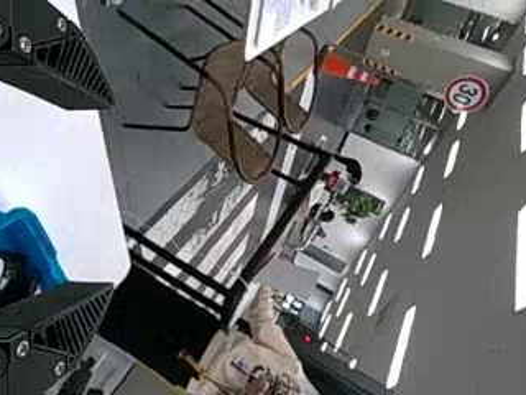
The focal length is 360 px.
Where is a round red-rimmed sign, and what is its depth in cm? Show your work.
Pixel: (467, 92)
Opposite edges: (467, 76), (467, 111)
Size in pixels = 111 − 76 = 35 px
Actual size ≈ 42.1 cm
Distance from the camera = focal length × actual size ÷ size in pixels = 360 × 42.1 ÷ 35 = 433.0 cm
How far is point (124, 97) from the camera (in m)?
1.74
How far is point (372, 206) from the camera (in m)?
9.91
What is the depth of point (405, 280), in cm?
647.8
